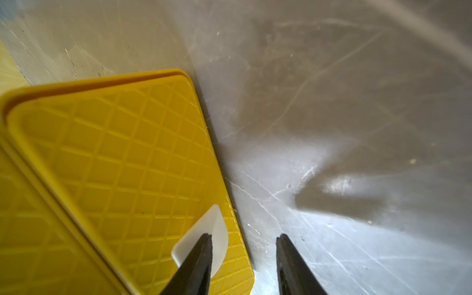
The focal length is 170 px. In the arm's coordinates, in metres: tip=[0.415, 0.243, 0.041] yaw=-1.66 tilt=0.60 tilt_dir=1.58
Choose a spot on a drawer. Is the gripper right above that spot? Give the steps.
Drawer: pixel (128, 153)
Spot straight below the gripper: (265, 206)
Offset right in the picture ≈ -0.045 m
Offset up in the picture ≈ 0.052 m
Picture right, in the arm's axes = (cos(yaw), sin(yaw)) = (cos(-1.66), sin(-1.66)) = (-0.089, -0.996)
Picture up, in the arm's axes = (-sin(yaw), cos(yaw)) = (0.996, -0.089)
Move = offset right × picture right + offset up × picture up = -0.045 × (-0.089, -0.996) + 0.052 × (0.996, -0.089) = (0.056, 0.040) m
Target = tip + move = (0.415, 0.243) + (0.056, 0.040) = (0.471, 0.283) m
Length of the move = √(0.056² + 0.040²) = 0.069 m
Lined up (within 0.02 m)? 0.069 ≥ 0.02, so no
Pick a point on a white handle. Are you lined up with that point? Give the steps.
White handle: pixel (217, 219)
Spot straight below the gripper: (265, 206)
Offset right in the picture ≈ -0.022 m
Offset up in the picture ≈ -0.001 m
Picture right, in the arm's axes = (cos(yaw), sin(yaw)) = (cos(-1.66), sin(-1.66)) = (-0.089, -0.996)
Picture up, in the arm's axes = (-sin(yaw), cos(yaw)) = (0.996, -0.089)
Move = offset right × picture right + offset up × picture up = -0.022 × (-0.089, -0.996) + (-0.001) × (0.996, -0.089) = (0.001, 0.022) m
Target = tip + move = (0.415, 0.243) + (0.001, 0.022) = (0.416, 0.265) m
Length of the move = √(0.001² + 0.022²) = 0.022 m
Lined up (within 0.02 m)? 0.022 ≥ 0.02, so no
